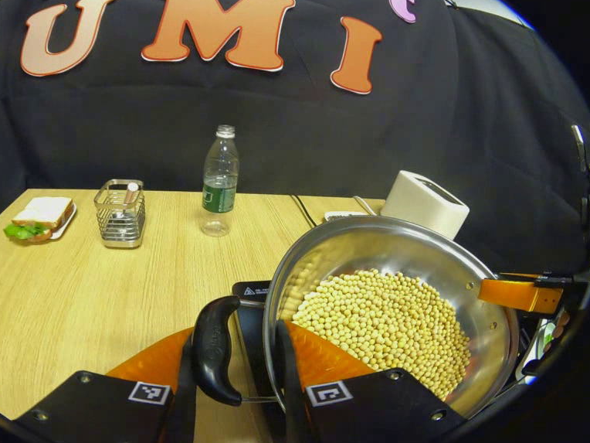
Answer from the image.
[request] Please determine how far apart the light wooden table @ (52, 298) and the spot at pixel (130, 339) are.
[reply] 14.7 cm.
[request] Taking depth into account, what's the distance between the round stainless-steel pot @ (399, 291) and the spot at pixel (121, 67)?
[reply] 75.8 cm.
[request] does the light wooden table @ (52, 298) sit closer to the lens than the spot at pixel (422, 173) does
(yes/no)
[reply] Yes.
[request] Give the depth of the round stainless-steel pot @ (399, 291) relative to the camera.
[reply] 24.5 cm.
